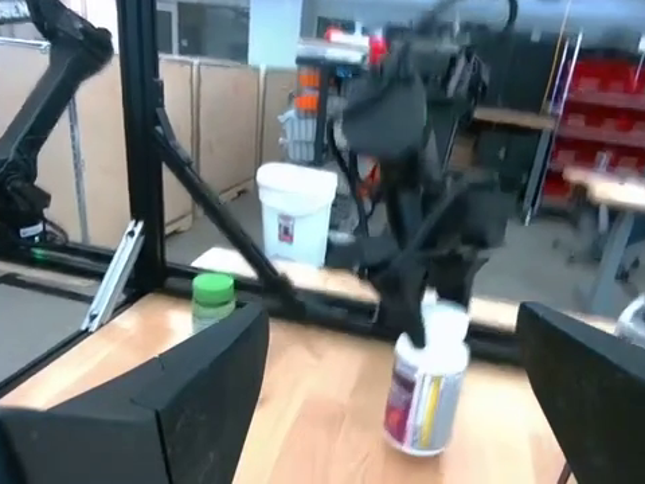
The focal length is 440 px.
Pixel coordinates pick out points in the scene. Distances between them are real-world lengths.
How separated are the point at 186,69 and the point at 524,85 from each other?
120.85 inches

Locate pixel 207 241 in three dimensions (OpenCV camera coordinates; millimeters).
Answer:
(-788, -4, 3058)

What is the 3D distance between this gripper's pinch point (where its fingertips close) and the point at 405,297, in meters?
0.253

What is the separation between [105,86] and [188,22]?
1.974 meters

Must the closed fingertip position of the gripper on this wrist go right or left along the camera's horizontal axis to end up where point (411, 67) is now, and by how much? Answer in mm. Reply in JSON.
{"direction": "right", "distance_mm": 49}

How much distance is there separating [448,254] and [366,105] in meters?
0.145

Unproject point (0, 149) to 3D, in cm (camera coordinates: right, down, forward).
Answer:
(-45.4, -13.0, 64.0)

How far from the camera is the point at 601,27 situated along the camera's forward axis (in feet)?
12.565

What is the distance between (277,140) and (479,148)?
6.473 feet

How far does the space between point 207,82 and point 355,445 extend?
10.242 feet

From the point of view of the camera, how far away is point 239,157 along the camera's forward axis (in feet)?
12.584

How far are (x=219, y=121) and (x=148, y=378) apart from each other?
3.528 metres

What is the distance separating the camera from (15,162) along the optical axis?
0.645 m

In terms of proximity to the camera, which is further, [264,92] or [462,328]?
[264,92]

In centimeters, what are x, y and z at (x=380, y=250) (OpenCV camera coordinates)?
(4.7, 0.7, 34.2)

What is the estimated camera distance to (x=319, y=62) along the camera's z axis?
8.207 ft

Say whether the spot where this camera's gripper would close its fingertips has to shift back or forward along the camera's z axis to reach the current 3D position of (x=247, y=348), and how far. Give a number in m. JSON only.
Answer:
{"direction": "back", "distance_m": 0.018}

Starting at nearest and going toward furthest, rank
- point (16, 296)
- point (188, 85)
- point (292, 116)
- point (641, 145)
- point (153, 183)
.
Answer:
point (153, 183) < point (16, 296) < point (292, 116) < point (188, 85) < point (641, 145)

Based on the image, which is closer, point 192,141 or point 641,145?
point 192,141

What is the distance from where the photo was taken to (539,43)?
153.77 inches

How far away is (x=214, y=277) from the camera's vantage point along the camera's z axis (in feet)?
1.652

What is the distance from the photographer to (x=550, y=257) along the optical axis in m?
3.377

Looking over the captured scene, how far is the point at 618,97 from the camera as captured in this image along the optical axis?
12.754 feet

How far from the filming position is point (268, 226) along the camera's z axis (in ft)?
8.428

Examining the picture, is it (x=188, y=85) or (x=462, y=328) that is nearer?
(x=462, y=328)

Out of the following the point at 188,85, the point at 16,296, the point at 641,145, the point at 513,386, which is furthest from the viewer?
the point at 641,145

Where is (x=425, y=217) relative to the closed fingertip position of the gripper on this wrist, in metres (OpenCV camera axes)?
(0.070, -0.040, 0.257)
